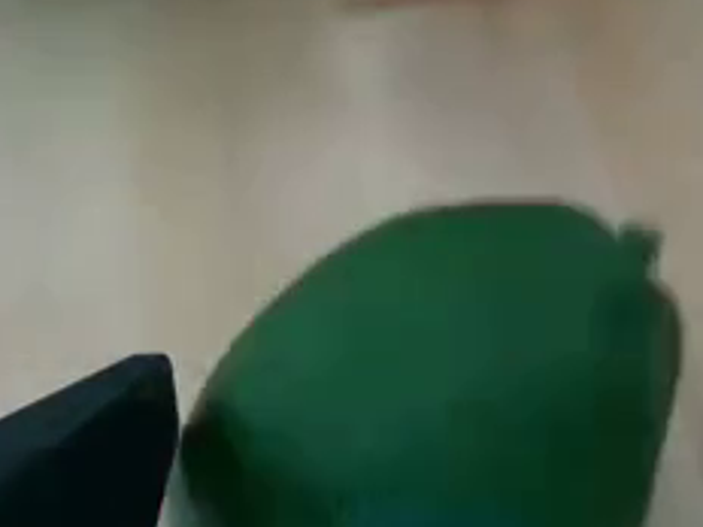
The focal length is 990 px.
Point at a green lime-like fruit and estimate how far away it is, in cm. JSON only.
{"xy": [425, 440], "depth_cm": 9.8}
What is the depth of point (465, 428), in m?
0.099
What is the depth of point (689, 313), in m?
0.155
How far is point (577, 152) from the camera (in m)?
0.174
